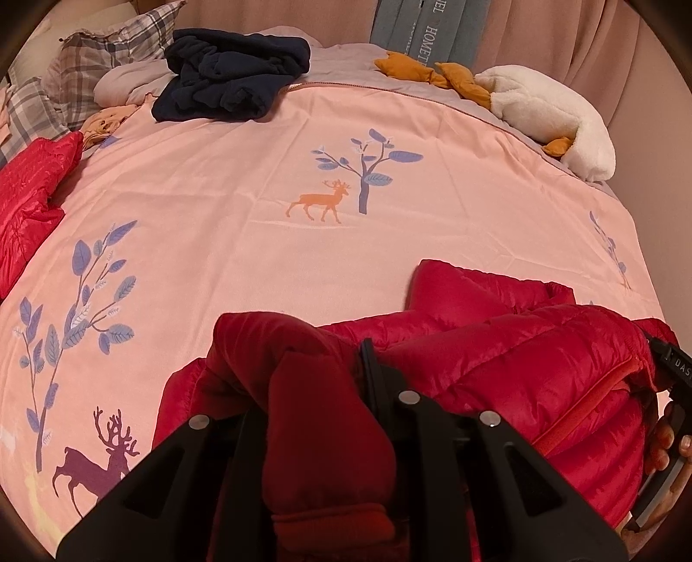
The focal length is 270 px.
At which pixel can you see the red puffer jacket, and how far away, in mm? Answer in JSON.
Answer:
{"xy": [497, 372], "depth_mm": 111}

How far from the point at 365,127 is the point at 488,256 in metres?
0.307

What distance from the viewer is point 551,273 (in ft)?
0.887

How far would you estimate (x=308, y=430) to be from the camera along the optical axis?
60 millimetres

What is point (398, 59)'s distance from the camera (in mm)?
545

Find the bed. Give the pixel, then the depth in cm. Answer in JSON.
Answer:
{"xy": [259, 182], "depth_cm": 27.7}

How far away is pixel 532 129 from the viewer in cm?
46.9

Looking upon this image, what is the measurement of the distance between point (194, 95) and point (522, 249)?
56.5 cm

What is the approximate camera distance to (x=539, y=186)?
407 mm

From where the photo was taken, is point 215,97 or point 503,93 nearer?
point 215,97

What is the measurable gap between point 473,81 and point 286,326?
782 millimetres

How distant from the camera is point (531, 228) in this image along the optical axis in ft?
1.045

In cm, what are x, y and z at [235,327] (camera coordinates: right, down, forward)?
(-4.4, 1.9, 10.1)

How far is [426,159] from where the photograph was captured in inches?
14.63

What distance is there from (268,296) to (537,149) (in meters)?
0.661

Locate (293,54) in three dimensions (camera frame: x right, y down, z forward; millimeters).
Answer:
(-88, -401, 338)

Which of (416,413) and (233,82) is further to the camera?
(233,82)

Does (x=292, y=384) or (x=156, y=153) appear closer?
(x=292, y=384)

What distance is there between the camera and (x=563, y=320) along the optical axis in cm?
13.7
